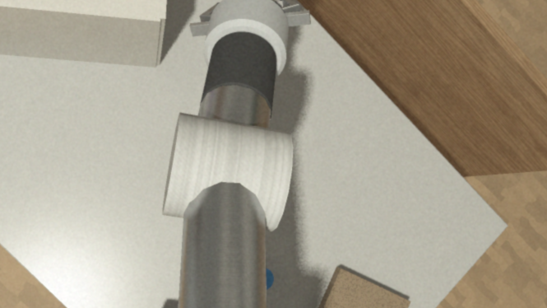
At what distance from the camera does pixel (535, 192) appear? Reply in plain English.
=> Roughly 1.853 metres.
What's the z-distance of pixel (453, 109) from the camera? Reply in plain English.
=> Somewhere near 1.287 metres.
What's the camera's distance to pixel (206, 193)? Reply in plain English.
=> About 0.462 metres from the camera.
Which one is closer up, pixel (198, 170) or pixel (201, 31)? Reply in plain English.
=> Should be pixel (198, 170).
Distance of pixel (198, 170) relative to pixel (453, 109)? Reply in plain English.
=> Just about 0.927 metres.
What's the z-distance of pixel (268, 235) from the camera? Reply in plain English.
=> Pixel (268, 235) sits about 1.028 metres away.
how far away is pixel (161, 184) from the camera in this shot
Reply in plain English.
=> Maybe 1.001 metres.
What's the straight distance from pixel (161, 184) over to pixel (206, 193)? Reply in plain English.
=> The distance is about 0.554 metres.
